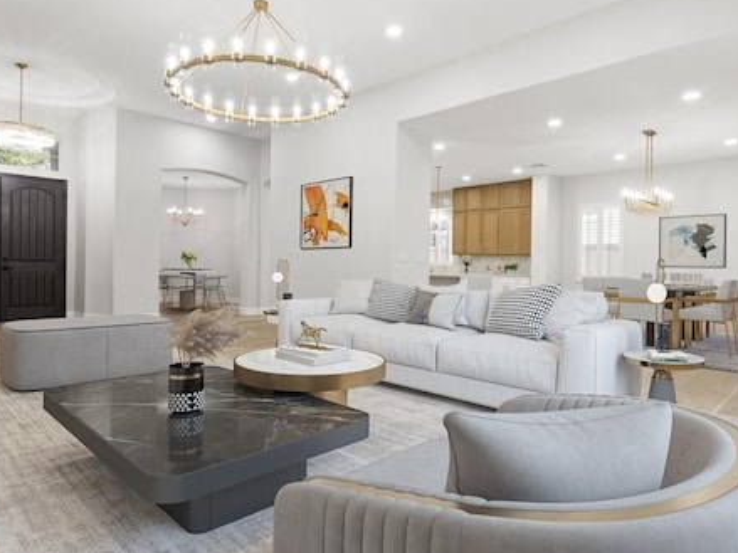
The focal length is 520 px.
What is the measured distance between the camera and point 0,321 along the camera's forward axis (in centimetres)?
763

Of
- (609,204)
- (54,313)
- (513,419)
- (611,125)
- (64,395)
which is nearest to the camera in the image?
(513,419)

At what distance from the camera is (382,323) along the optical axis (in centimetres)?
458

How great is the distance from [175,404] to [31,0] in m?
4.11

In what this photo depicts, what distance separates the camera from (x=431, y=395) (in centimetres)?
404

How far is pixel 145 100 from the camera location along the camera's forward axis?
6933mm

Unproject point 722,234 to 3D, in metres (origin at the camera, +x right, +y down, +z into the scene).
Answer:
(5.71, -0.69, 8.63)

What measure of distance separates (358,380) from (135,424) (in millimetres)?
1089

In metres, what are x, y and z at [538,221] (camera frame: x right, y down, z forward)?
(3.33, -1.10, 10.39)

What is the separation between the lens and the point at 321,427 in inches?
84.1

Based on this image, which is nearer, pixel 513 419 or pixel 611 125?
pixel 513 419

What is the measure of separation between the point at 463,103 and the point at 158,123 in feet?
16.0

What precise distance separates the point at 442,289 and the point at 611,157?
17.3ft

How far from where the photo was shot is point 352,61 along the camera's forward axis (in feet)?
18.0

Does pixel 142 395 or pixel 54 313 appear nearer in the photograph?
pixel 142 395

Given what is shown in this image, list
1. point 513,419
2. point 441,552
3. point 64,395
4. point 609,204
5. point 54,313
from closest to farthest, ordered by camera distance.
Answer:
1. point 441,552
2. point 513,419
3. point 64,395
4. point 54,313
5. point 609,204

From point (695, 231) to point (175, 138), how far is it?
28.4 ft

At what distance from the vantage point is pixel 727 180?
8545 mm

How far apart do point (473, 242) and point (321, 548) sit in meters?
11.2

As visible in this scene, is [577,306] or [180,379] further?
[577,306]

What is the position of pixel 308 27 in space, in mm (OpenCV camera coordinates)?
(-555, -2263, 4696)

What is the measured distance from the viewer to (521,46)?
190 inches

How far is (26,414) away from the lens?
3.28 metres
